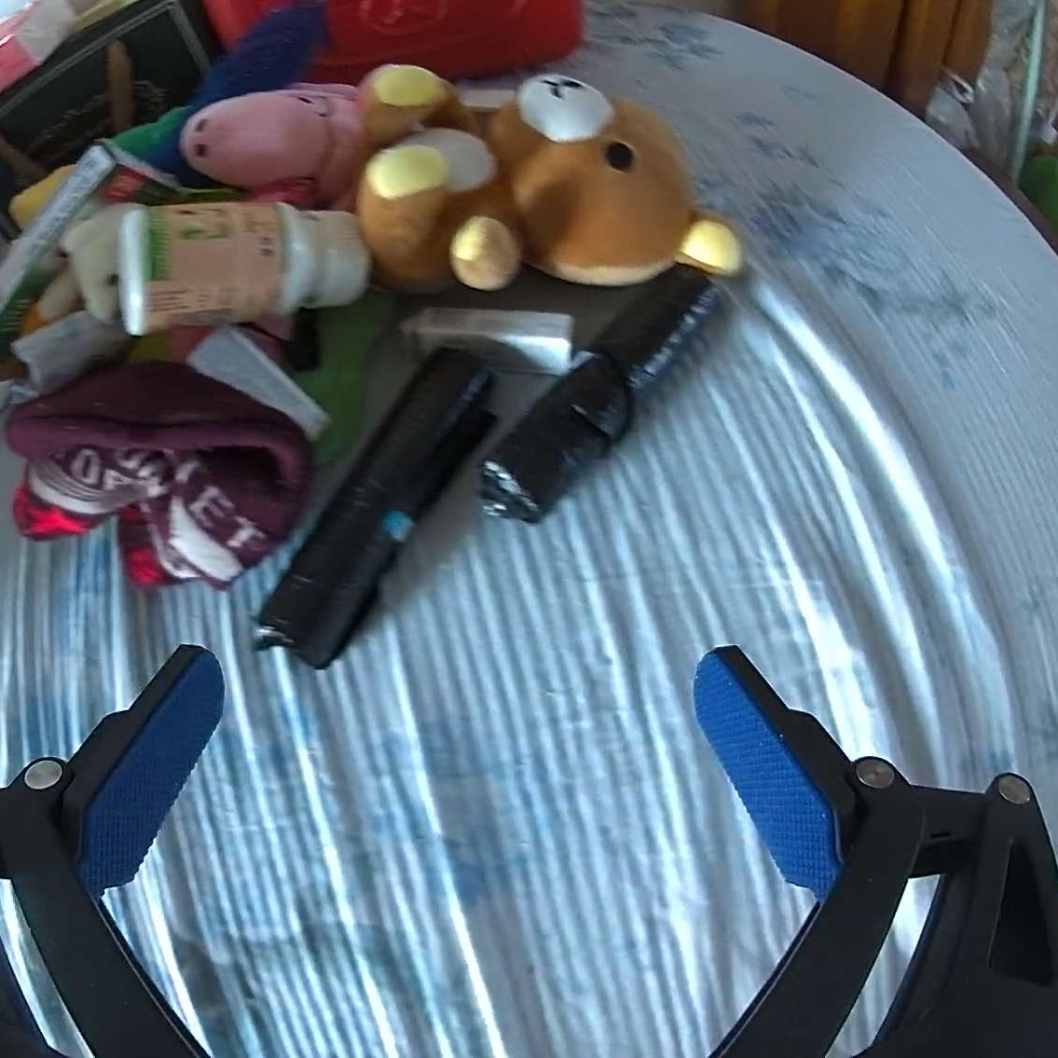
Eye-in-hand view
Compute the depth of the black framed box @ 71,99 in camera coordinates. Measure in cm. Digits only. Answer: 32.1
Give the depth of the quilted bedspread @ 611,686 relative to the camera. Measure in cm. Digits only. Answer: 21.3
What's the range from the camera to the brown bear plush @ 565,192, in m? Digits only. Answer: 0.228
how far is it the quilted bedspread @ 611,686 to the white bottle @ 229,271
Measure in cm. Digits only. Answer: 21.9
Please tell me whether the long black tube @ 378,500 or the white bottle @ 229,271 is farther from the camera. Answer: long black tube
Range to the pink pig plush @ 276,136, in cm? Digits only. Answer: 23.5
